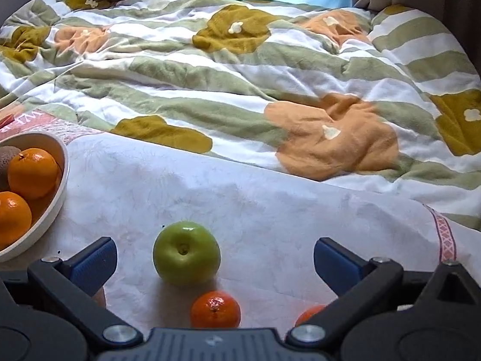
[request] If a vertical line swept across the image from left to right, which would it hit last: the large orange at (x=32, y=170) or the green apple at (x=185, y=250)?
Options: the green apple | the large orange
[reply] the green apple
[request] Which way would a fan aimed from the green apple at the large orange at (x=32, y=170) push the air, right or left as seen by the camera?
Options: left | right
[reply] left
